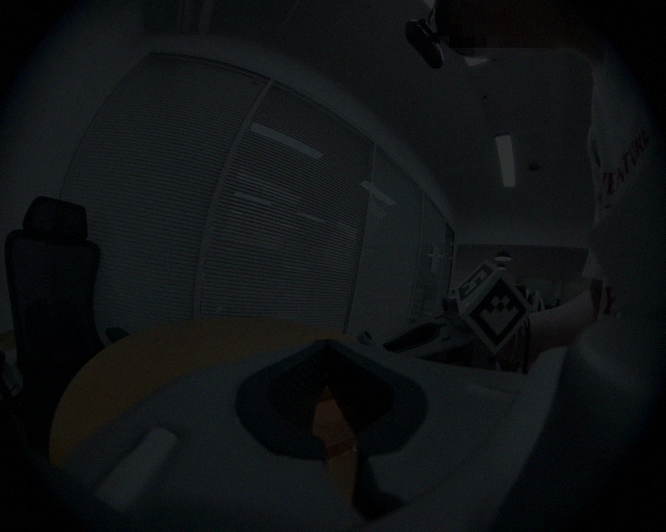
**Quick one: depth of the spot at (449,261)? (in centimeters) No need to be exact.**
Roughly 320 centimeters.

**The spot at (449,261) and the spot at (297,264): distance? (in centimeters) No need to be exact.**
Around 368 centimeters, point to point.

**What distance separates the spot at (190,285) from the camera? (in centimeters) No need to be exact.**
It's roughly 66 centimeters from the lens.

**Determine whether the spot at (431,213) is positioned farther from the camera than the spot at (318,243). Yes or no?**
yes

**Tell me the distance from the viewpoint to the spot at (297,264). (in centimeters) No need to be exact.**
The spot at (297,264) sits about 101 centimeters away.

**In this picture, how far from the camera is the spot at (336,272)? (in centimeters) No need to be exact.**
Close to 121 centimeters.

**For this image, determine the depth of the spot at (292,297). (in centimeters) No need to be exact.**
Roughly 101 centimeters from the viewpoint.

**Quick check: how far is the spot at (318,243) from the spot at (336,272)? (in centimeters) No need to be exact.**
Close to 27 centimeters.

